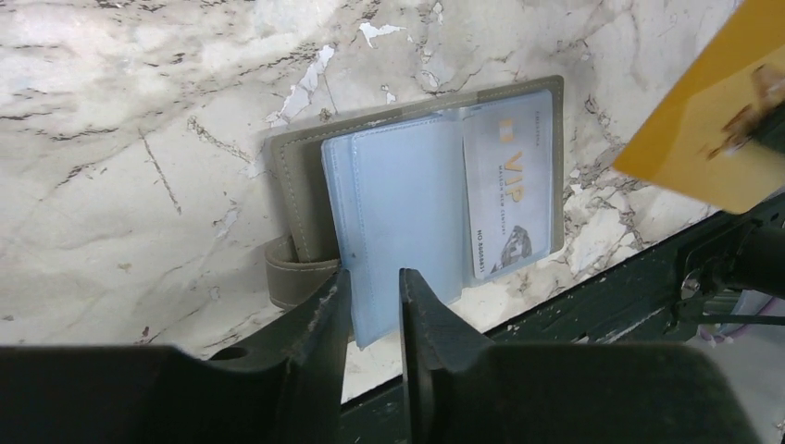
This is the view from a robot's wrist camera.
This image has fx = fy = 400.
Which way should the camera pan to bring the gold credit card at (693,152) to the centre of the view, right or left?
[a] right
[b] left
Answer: a
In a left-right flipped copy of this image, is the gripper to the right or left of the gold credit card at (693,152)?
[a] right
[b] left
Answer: a
